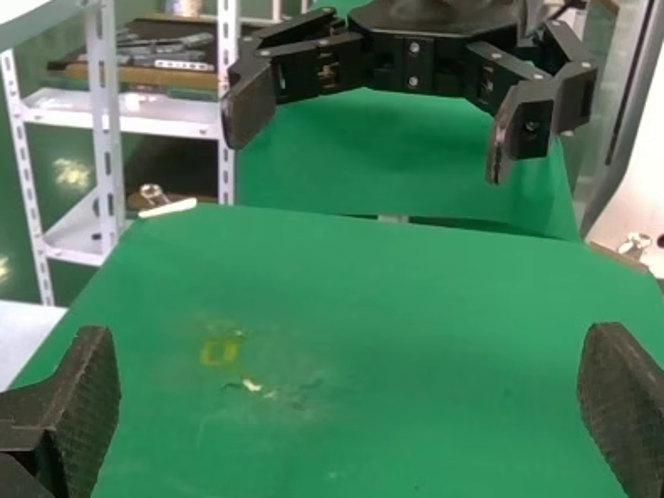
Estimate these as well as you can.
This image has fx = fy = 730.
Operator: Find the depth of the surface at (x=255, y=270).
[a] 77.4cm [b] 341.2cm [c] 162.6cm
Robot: [a]
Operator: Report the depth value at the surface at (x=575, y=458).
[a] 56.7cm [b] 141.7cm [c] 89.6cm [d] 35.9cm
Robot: [a]
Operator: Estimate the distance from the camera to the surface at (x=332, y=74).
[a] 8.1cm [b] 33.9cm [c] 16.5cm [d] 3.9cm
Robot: [b]
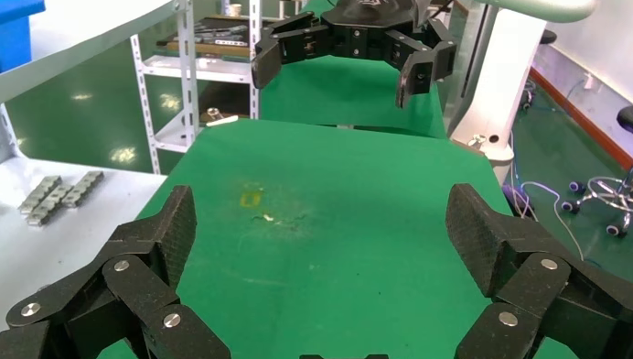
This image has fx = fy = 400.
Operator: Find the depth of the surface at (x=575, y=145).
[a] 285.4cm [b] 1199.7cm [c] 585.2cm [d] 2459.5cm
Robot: [a]
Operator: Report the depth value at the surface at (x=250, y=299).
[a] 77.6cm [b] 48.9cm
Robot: [b]
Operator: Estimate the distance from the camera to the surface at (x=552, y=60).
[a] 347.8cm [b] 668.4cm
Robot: [a]
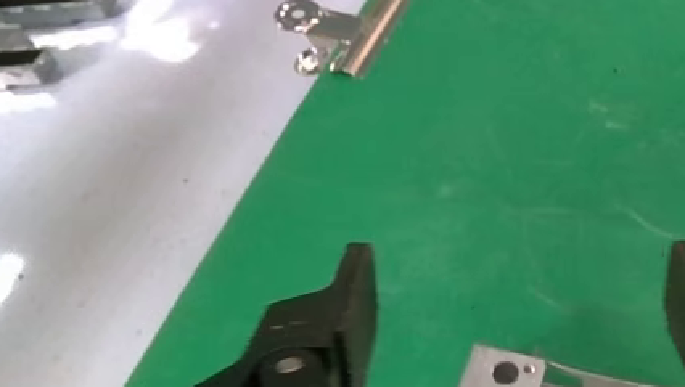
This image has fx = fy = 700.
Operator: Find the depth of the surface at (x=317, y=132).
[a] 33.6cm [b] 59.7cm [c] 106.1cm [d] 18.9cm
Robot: [a]
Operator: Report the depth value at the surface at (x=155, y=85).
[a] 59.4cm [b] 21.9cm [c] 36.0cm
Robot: [a]
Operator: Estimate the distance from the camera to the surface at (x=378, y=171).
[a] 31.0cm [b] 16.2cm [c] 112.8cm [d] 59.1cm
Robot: [a]
